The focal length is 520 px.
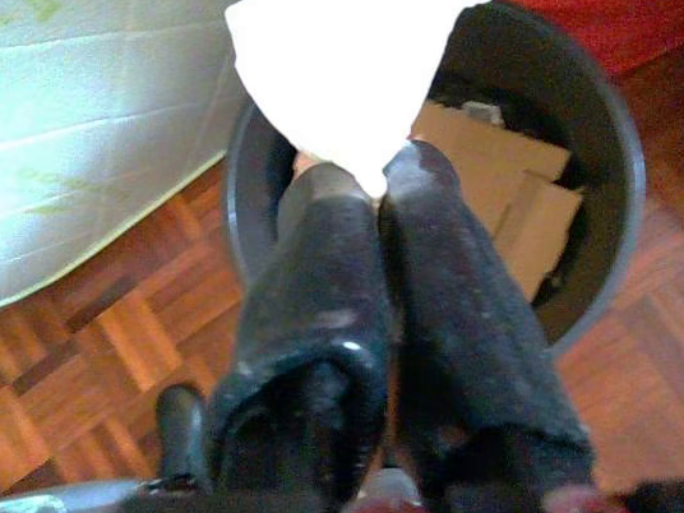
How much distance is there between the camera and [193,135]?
21.22 inches

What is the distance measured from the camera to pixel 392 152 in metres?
0.086

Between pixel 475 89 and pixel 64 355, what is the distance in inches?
24.47

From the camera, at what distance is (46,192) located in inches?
18.21

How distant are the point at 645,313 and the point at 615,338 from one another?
0.144ft

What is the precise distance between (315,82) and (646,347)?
616mm

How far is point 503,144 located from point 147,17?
0.967ft

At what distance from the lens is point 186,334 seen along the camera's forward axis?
2.157 ft

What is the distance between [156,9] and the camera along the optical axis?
36.0 cm

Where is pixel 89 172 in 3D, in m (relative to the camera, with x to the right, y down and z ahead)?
(-0.236, -0.078, 0.480)

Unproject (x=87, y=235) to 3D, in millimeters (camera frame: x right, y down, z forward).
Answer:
(-292, -24, 589)

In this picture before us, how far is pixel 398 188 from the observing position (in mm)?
76

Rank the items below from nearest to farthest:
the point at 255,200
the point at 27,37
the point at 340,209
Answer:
the point at 340,209 < the point at 27,37 < the point at 255,200

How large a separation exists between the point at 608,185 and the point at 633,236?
4.3 centimetres

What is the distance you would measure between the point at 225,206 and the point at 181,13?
0.495 ft

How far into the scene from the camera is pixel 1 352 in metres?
0.720

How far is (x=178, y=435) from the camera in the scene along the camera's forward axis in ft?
2.089

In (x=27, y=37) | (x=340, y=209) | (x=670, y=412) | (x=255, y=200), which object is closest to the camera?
(x=340, y=209)

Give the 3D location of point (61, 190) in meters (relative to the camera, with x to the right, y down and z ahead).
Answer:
(-0.259, -0.061, 0.476)

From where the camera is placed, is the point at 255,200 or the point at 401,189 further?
the point at 255,200

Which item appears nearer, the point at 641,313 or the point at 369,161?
the point at 369,161

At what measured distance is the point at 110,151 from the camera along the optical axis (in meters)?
0.470

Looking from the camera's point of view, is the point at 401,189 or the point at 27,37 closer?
the point at 401,189
